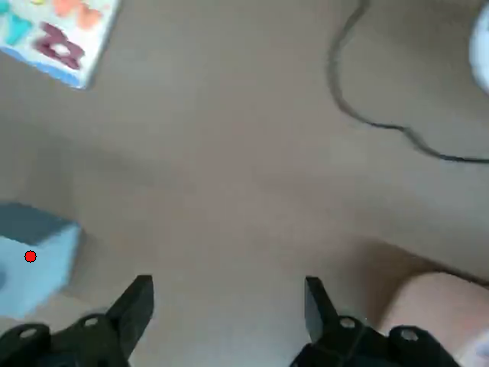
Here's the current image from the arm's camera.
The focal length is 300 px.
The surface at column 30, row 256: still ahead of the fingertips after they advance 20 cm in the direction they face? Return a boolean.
False
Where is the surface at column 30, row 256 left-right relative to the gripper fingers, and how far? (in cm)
22 cm to the left
